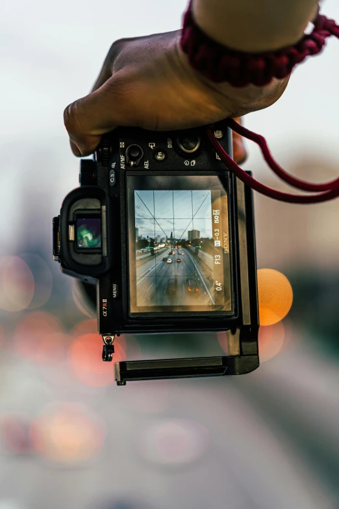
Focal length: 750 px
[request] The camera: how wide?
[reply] 0.136 m
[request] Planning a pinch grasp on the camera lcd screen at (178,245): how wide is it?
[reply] 0.071 m
